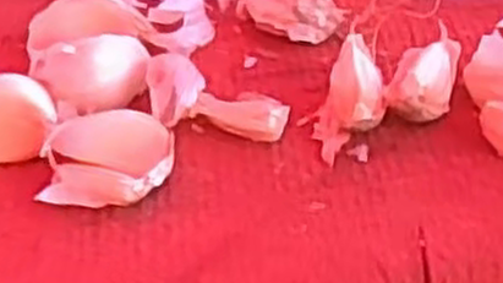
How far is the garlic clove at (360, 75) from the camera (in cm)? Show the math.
Edges: (350, 32), (359, 131)
True size: about 2.8 cm
Apparent size = sqrt((359 - 350)^2 + (131 - 32)^2) = 99 px
Focal length: about 950 px
Depth = focal length * true size / apparent size = 950 * 2.8 / 99 = 26.9 cm
